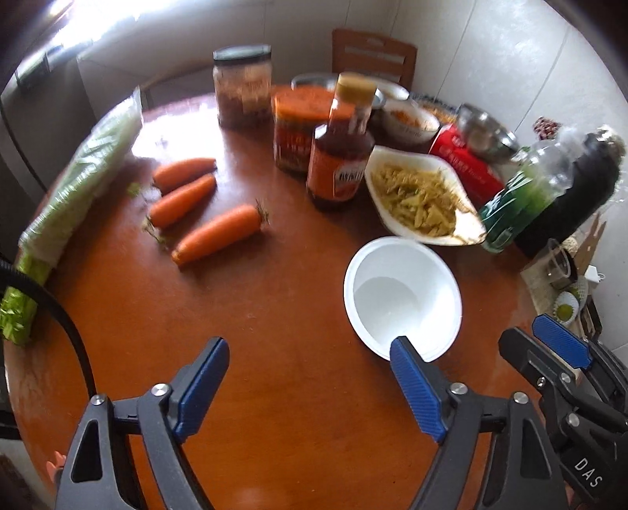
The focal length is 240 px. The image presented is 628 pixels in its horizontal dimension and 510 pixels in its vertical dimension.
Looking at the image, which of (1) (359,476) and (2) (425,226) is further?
(2) (425,226)

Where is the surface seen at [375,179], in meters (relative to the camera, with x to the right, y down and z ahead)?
(0.080, -0.119, 0.280)

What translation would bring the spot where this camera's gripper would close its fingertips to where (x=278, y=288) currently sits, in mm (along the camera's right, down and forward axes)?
(-31, -21, 99)

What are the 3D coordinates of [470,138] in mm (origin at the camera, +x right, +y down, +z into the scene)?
(237, -203, 259)

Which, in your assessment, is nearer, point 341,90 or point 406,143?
point 341,90

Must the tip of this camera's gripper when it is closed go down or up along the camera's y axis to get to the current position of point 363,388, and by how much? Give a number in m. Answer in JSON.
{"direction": "down", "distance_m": 0.068}

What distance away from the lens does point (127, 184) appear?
270mm

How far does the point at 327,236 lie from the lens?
0.26 metres

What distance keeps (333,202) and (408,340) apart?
0.632 feet

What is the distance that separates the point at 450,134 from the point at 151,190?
45.5 centimetres

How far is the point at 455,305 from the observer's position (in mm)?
183

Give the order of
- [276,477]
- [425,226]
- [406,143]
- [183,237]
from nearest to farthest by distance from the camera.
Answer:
[276,477] < [183,237] < [425,226] < [406,143]

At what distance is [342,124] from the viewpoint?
0.19 metres

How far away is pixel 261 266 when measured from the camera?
237 millimetres

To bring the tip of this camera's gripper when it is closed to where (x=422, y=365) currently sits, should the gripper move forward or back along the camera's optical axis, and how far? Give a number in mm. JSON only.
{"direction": "back", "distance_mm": 45}

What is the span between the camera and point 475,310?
0.24 meters

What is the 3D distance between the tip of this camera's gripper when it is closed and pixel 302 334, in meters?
0.09

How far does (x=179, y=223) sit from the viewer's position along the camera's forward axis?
249 mm

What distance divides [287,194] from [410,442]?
0.31 meters

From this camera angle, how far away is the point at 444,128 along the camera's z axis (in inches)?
11.87

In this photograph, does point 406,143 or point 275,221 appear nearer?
point 275,221

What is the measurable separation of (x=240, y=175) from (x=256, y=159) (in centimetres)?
3.9

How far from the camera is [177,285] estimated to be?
0.22 metres

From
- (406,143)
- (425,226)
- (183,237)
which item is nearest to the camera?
(183,237)

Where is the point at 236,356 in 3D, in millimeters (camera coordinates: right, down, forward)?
(-66, 73, 197)

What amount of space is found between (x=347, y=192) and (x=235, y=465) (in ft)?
0.96

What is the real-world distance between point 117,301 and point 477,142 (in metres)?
0.51
